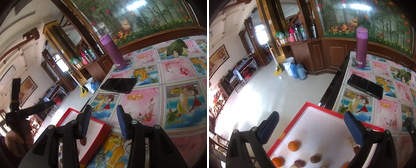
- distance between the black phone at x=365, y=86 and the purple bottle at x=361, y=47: 19.5 cm
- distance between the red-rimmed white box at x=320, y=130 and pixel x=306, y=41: 132.5 cm
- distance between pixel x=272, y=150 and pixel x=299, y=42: 147.0 cm
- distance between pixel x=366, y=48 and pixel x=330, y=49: 104.3 cm
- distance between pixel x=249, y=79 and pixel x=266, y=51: 149.2 cm
